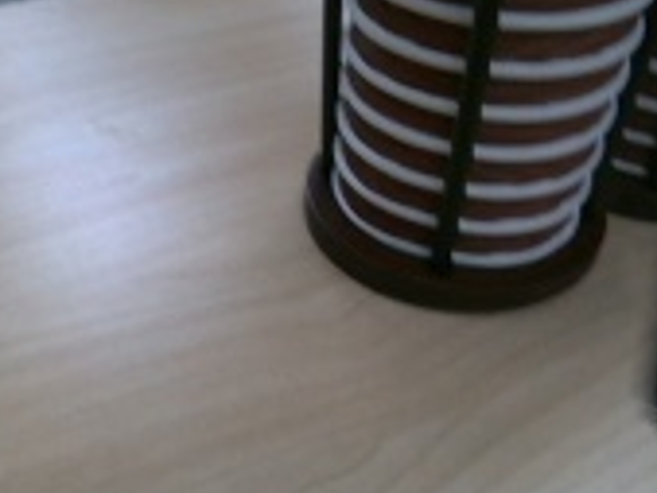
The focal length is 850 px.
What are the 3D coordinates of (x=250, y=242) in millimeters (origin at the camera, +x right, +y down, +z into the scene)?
(-29, -1, 306)

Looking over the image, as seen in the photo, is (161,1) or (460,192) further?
(161,1)

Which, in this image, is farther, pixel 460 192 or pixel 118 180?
pixel 118 180

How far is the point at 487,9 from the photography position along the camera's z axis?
0.22m

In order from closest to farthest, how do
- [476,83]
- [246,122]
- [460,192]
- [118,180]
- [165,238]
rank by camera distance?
[476,83], [460,192], [165,238], [118,180], [246,122]

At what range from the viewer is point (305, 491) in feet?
0.74

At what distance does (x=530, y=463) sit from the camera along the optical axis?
24.1 centimetres

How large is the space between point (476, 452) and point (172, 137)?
7.40 inches

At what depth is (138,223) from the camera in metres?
0.31

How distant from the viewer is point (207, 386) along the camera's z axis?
0.25m

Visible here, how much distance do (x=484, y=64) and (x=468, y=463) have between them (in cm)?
10.9

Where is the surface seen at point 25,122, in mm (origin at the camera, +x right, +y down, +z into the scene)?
(-133, -55, 357)

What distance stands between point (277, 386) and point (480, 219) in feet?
0.27

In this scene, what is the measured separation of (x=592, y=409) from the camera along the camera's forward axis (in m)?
0.26

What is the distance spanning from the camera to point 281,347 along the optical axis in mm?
266

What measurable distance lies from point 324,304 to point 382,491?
0.07 meters

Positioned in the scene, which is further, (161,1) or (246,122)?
(161,1)

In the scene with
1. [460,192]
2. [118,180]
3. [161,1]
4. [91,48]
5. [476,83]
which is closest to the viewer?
[476,83]

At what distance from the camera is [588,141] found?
0.27 metres

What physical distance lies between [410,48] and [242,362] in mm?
106

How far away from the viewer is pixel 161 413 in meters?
0.24

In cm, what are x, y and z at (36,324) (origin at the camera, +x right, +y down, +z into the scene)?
(-9.5, 2.5, 26.5)

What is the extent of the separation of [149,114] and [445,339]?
174mm
